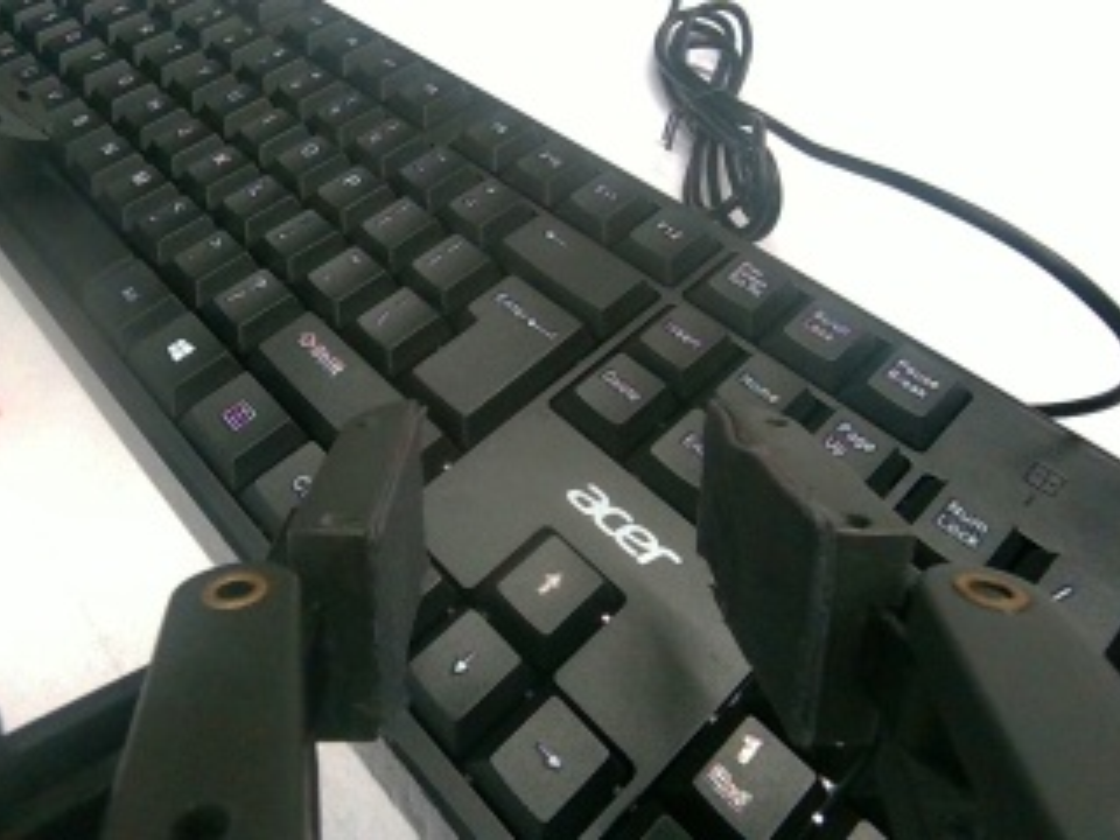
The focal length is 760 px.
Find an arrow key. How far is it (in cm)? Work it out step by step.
Pixel: (551, 582)
Edge pixels: (515, 566), (587, 637)
Apparent size = sqrt((587 - 515)^2 + (637 - 566)^2) = 101 px
Actual size: about 1.6 cm
Distance = focal length * actual size / apparent size = 760 * 1.6 / 101 = 12.0 cm
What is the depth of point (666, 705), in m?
0.12
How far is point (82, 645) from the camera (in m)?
0.14
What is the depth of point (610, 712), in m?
0.12
